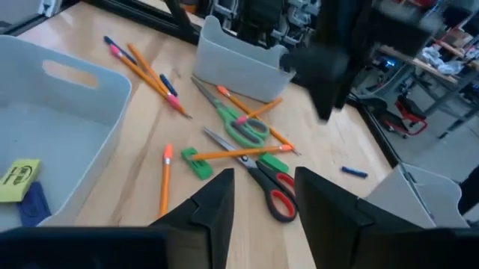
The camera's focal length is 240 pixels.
Which is nearer the fingertip pads, the orange pencil @ 242,119 or the blue eraser @ 34,209? Format: JSON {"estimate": "blue eraser"}
What depth does the camera see the yellow eraser @ 17,179 at? (in cm) No need to be exact. Format: JSON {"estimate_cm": 21}
In the wrist cam view, is the yellow eraser @ 17,179 up or down from where the gripper points, and by how much? (in cm) No need to be exact. Format: JSON Use signs: + is up. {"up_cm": -6}
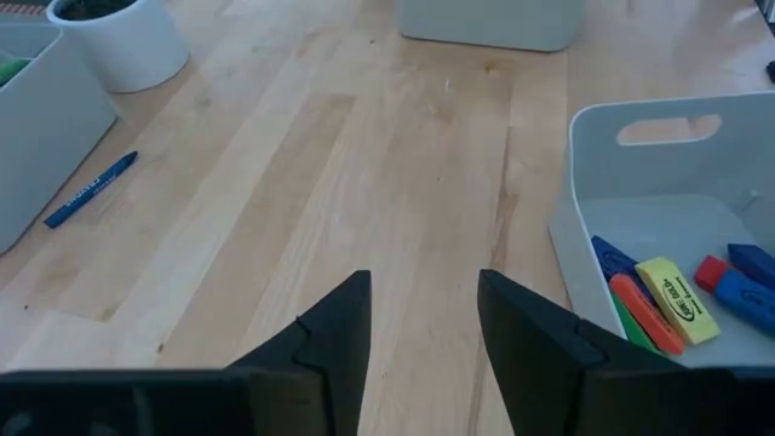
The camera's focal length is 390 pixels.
Which is nearer the fingertip pads, the white plant pot @ 133,47 or the blue pen? Format: JSON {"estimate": "blue pen"}
